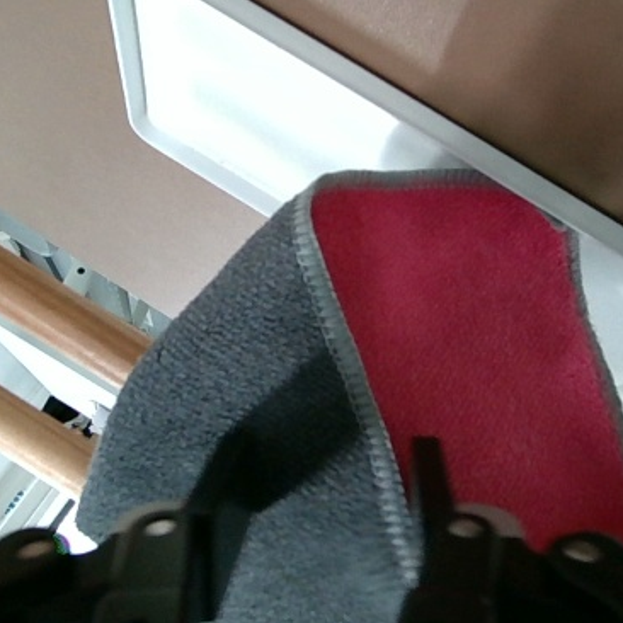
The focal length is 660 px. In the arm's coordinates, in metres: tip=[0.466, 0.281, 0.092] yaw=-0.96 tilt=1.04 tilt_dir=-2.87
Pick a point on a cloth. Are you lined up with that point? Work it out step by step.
Cloth: at (400, 305)
Going straight down, the gripper lands at: (328, 472)
Gap right in the image ≈ -0.001 m
Gap up in the image ≈ 0.024 m
Image right, in the arm's axes = (cos(yaw), sin(yaw)) = (cos(-0.96), sin(-0.96)) = (0.574, -0.819)
Image up, in the arm's axes = (-sin(yaw), cos(yaw)) = (0.819, 0.574)
Move = gap right * image right + gap up * image up = -0.001 * (0.574, -0.819) + 0.024 * (0.819, 0.574) = (0.019, 0.015) m
Target = tip + move = (0.466, 0.281) + (0.019, 0.015) = (0.485, 0.296) m
Length of the move = sqrt(0.019^2 + 0.015^2) = 0.024 m
Lined up (within 0.02 m)? 0.024 >= 0.02, so no
